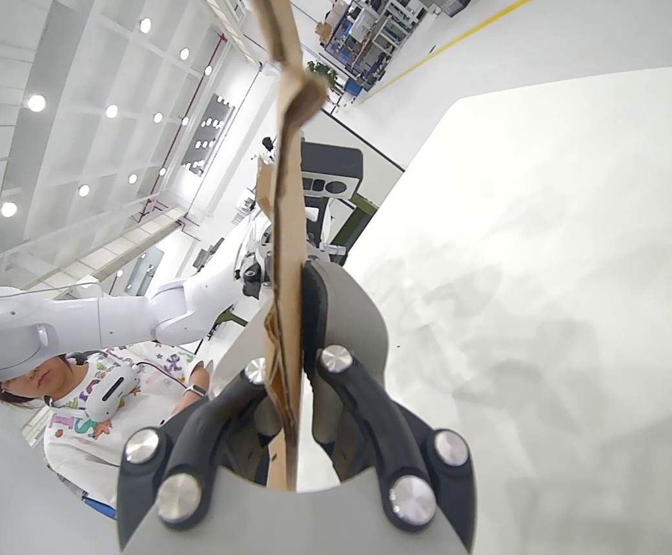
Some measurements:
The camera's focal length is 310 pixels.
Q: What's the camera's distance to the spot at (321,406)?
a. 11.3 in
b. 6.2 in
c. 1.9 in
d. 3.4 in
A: d.
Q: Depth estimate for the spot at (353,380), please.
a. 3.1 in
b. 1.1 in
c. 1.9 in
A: a.
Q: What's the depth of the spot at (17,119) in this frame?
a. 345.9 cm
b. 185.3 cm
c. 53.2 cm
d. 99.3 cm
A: a.
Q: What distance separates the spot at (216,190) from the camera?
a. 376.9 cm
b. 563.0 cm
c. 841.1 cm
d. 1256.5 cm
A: b.
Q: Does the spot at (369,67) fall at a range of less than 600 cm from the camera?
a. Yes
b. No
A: a.
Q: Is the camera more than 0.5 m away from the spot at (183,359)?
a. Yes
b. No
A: a.
